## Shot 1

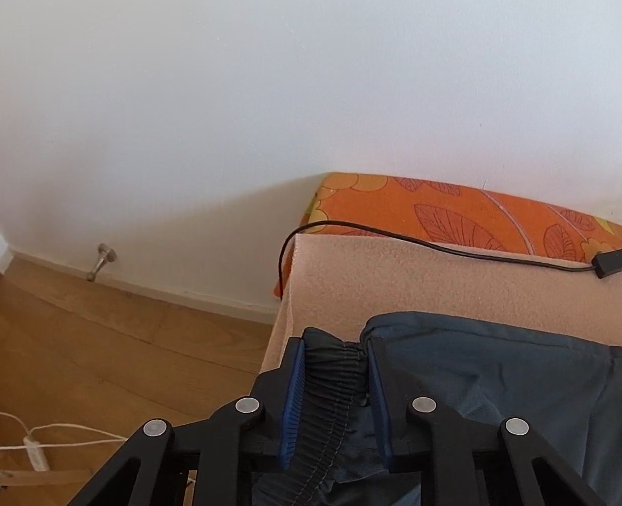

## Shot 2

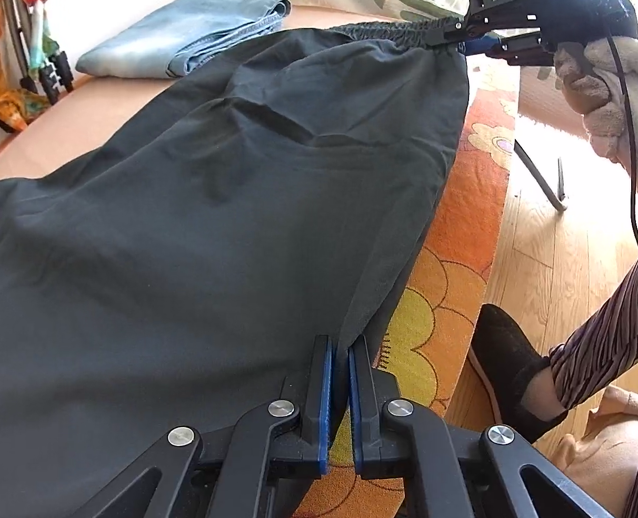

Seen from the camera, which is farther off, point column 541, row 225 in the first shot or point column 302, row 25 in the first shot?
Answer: When point column 541, row 225 in the first shot and point column 302, row 25 in the first shot are compared by camera distance, the farther is point column 541, row 225 in the first shot.
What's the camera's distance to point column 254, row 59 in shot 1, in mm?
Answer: Point column 254, row 59 in shot 1 appears at a camera distance of 223 millimeters.
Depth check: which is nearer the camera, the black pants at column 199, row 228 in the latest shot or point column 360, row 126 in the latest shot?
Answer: Comparing the black pants at column 199, row 228 in the latest shot and point column 360, row 126 in the latest shot, the smaller distance from the camera belongs to the black pants at column 199, row 228 in the latest shot.
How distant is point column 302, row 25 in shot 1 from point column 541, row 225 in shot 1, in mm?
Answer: The straight-line distance between point column 541, row 225 in shot 1 and point column 302, row 25 in shot 1 is 269 millimeters.
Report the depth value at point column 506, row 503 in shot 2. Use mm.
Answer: Along the camera's viewing axis, point column 506, row 503 in shot 2 is 40 millimeters out.
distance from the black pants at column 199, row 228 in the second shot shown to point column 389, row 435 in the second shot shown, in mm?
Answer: The vector from the black pants at column 199, row 228 in the second shot shown to point column 389, row 435 in the second shot shown has a length of 127 millimeters.
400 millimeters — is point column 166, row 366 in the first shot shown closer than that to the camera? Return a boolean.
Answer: false
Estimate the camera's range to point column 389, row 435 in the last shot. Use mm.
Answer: Point column 389, row 435 in the last shot has a depth from the camera of 67 millimeters.
